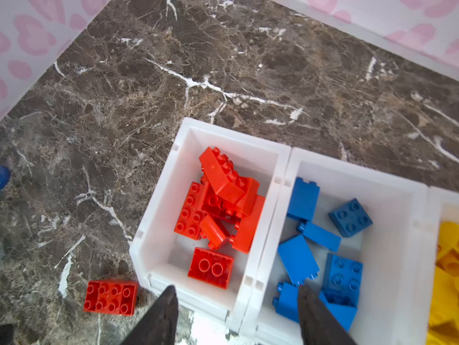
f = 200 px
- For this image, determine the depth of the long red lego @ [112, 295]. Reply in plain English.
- Depth: 24.1 cm.
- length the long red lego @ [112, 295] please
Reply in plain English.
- Estimated 6.3 cm.
